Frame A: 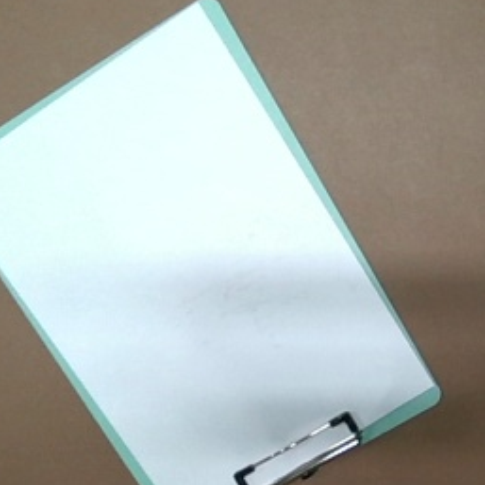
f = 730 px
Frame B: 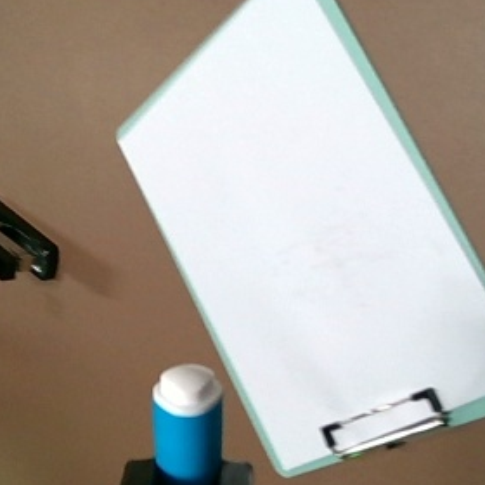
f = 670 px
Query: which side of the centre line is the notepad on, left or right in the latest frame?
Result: Right
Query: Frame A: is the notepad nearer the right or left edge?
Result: Left
